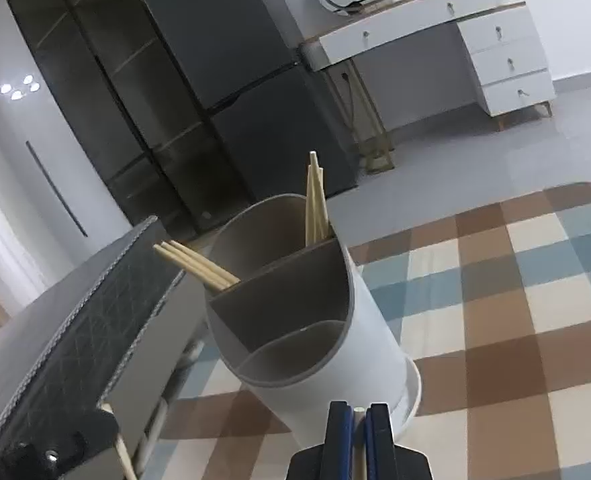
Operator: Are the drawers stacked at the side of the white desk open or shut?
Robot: They're shut.
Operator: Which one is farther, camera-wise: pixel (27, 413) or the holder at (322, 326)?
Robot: pixel (27, 413)
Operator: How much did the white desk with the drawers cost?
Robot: Can't tell from the photo.
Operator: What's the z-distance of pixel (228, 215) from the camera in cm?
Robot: 220
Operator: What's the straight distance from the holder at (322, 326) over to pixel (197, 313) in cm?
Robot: 102
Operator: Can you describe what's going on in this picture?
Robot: A tilted view of a room shows a white divided container holding some chopsticks on a checkered tablecloth, with dark gripper jaws in front and a white desk and dark cabinets behind.
